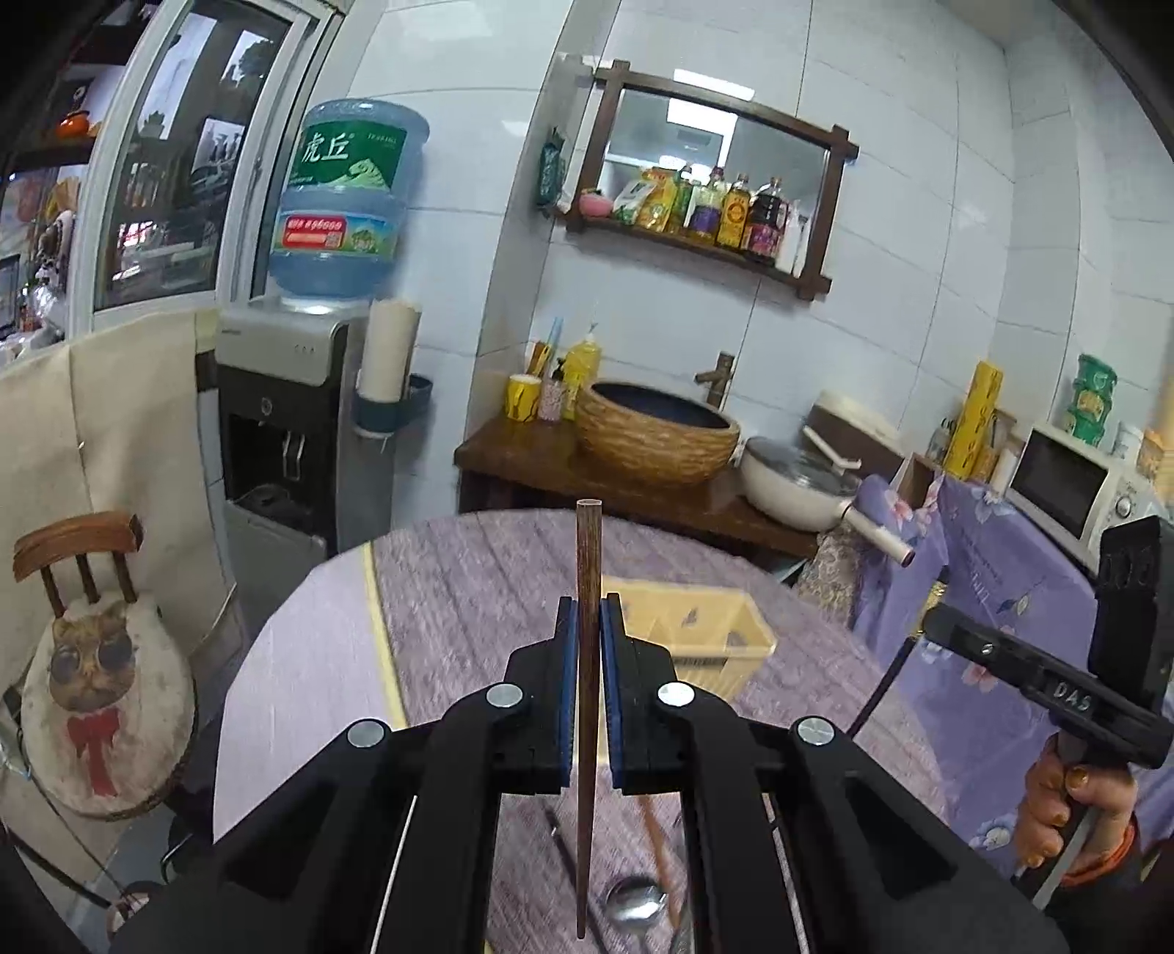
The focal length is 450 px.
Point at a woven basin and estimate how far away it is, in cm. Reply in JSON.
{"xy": [658, 435], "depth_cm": 84.4}
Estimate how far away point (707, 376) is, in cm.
108.0
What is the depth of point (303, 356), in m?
0.593
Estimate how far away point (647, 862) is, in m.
0.252
